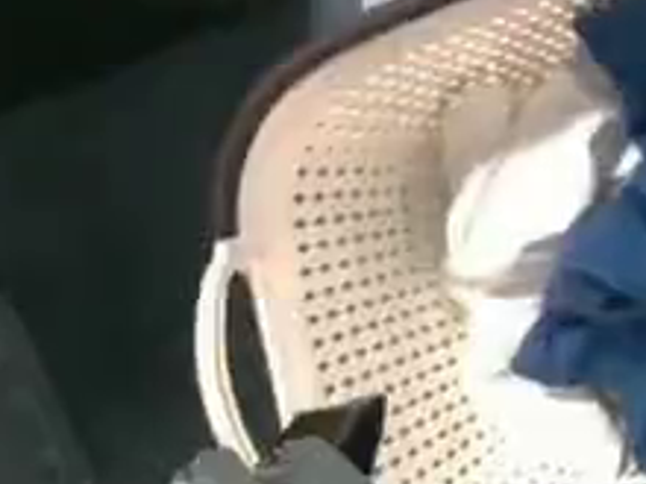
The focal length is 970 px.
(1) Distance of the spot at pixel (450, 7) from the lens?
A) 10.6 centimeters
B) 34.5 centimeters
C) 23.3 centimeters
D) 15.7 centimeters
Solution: B)
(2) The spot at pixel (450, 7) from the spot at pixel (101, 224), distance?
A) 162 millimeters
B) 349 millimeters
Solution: B)
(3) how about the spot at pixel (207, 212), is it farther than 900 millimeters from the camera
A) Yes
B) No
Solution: B)
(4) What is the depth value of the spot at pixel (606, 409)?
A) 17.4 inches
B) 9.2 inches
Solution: A)
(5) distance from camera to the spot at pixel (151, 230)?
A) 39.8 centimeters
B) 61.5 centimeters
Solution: B)
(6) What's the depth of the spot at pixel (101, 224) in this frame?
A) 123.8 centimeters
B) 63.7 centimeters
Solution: B)
